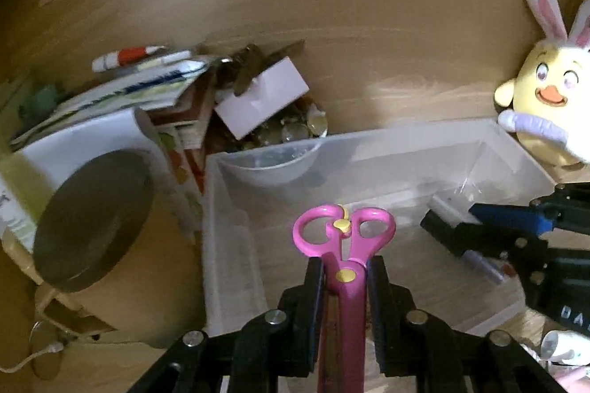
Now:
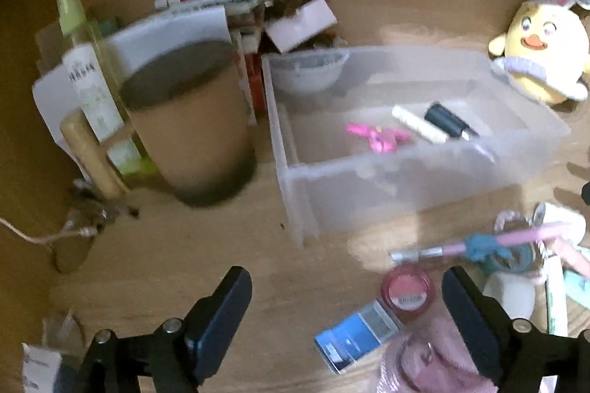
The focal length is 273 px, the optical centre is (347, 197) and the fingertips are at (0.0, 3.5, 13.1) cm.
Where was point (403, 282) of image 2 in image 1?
out of view
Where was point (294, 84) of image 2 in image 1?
[257, 179]
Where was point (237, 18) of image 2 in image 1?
[166, 109]
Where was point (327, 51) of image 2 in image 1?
[295, 140]
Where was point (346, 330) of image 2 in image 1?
out of view
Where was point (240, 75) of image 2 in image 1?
[183, 178]
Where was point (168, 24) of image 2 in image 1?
[74, 134]
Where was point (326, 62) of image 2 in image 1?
[294, 154]
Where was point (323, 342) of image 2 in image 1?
out of view
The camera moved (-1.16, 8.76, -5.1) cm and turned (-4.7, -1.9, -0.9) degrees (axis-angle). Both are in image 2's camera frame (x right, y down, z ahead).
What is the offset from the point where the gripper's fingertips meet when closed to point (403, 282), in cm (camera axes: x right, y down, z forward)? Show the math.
Match in image 1: out of view, so can't triangulate
Estimated depth ≈ 16.8 cm
Right of the camera ≈ 3.6 cm
Down from the camera ≈ 5.5 cm
From the fingertips = (right, down, depth) - fingertips = (3.6, 5.5, 16.8) - (0.0, 3.5, 13.1) = (3.6, 2.0, 3.7) cm
Between the fingers? no
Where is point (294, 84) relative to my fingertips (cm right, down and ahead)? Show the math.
Match in image 1: (257, 179)
Lens distortion: too large to triangulate
Estimated depth ≈ 25.9 cm
Right of the camera ≈ -5.4 cm
Down from the camera ≈ -11.6 cm
From the fingertips = (right, down, depth) - fingertips = (-5.4, -11.6, 25.9) - (0.0, 3.5, 13.1) = (-5.4, -15.1, 12.8) cm
Between the fingers? no
